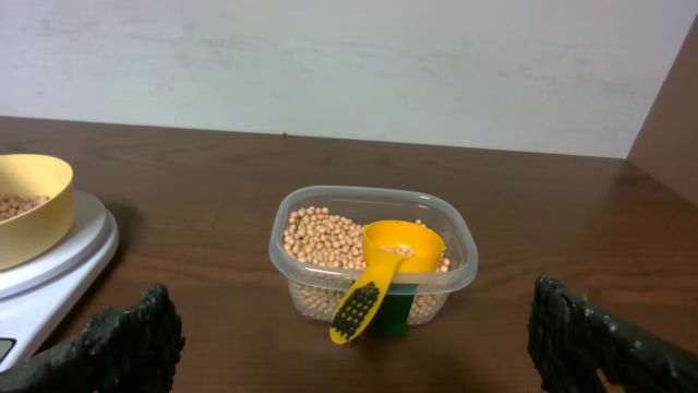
**Would the hand remain short of the yellow scoop at <390, 236> following a 30 centimetres forward move along its axis?
a) No
b) Yes**
a

**I need to know whether the container at <319, 284> is less than 10 centimetres from the hand's fingertips.
a) No
b) Yes**
a

**How far to the left or right of where the gripper is pointing is the pale yellow bowl at <35, 175>?
a) left by 27.4 centimetres
b) right by 27.4 centimetres**
a

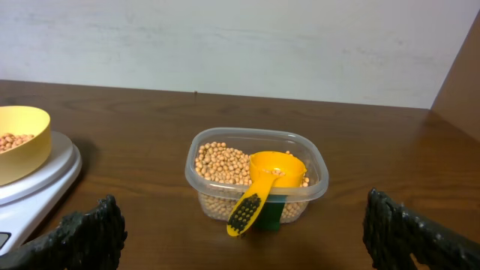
**Would the hand remain short of the container at <219, 195> following a 30 centimetres forward move along its axis?
a) Yes
b) No**
b

**I need to know whether the yellow scoop at <268, 161> is less than 30 centimetres from the hand's fingertips.
a) Yes
b) No**
a

**How far to the left or right of where the gripper is pointing is the scale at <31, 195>?
a) right by 22.9 centimetres
b) left by 22.9 centimetres**
b

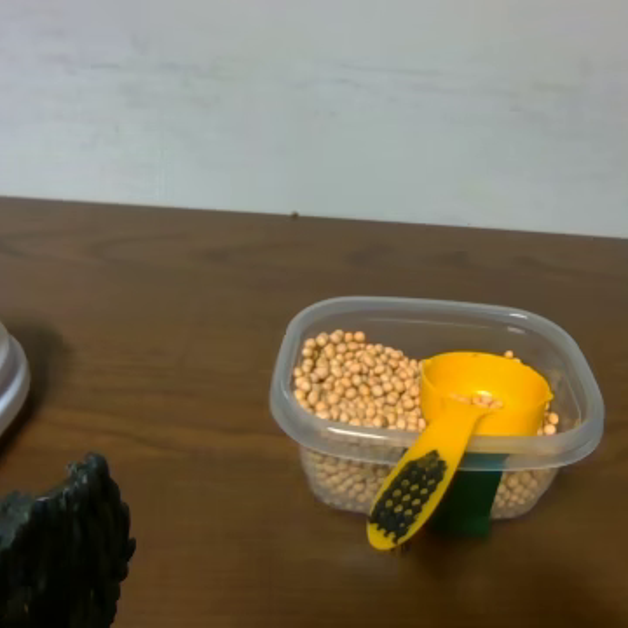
**Would the hand remain short of the container at <349, 454> following a 20 centimetres forward move along its axis?
a) Yes
b) No**
b

**I need to know whether the yellow scoop at <485, 393> is less than 40 centimetres from the hand's fingertips.
a) Yes
b) No**
a

**How far to the left or right of where the gripper is pointing is the container at <349, 454>? In centimeters, please.**
left by 1.9 centimetres

